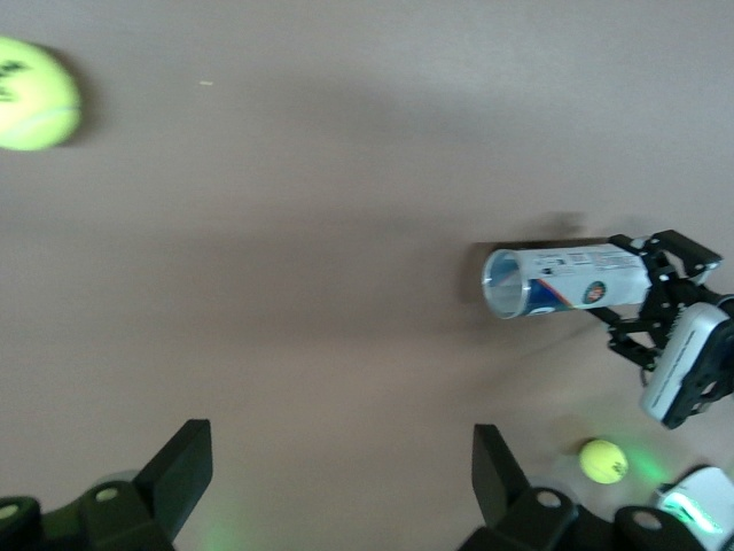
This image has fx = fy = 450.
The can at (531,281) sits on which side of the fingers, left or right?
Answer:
To bring the tool in line with the can at (531,281), nudge it right.
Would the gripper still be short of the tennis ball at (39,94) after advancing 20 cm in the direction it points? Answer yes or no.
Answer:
No.
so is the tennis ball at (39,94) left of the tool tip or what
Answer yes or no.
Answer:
Yes.
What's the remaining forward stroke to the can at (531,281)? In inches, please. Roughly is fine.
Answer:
The axial distance from the jaws to the can at (531,281) is 10 in.
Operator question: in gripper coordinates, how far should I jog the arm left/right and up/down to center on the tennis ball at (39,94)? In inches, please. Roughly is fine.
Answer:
In the tool frame, pointing the fingers straight at the tennis ball at (39,94) calls for a shift of 8 in left and 7 in up.
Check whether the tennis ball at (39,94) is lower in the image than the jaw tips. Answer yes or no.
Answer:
No.
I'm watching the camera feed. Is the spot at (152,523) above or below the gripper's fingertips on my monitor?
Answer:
The spot at (152,523) appears below the gripper's fingertips in the 2D image.
